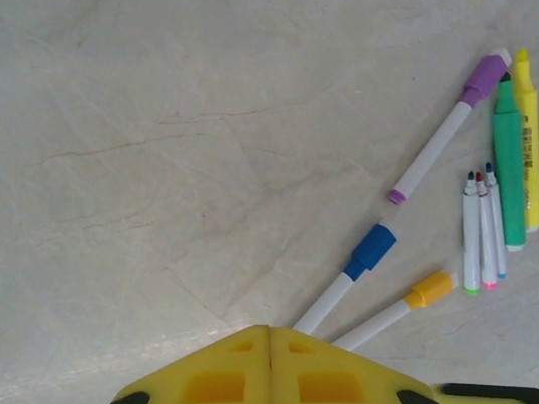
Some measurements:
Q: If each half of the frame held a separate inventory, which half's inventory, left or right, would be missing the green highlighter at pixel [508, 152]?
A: left
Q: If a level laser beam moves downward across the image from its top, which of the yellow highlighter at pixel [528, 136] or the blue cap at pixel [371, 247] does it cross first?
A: the yellow highlighter
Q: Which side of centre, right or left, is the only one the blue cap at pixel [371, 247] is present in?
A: right
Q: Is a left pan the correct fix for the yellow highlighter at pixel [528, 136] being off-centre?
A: no
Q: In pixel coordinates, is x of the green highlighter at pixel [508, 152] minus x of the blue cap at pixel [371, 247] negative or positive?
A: positive
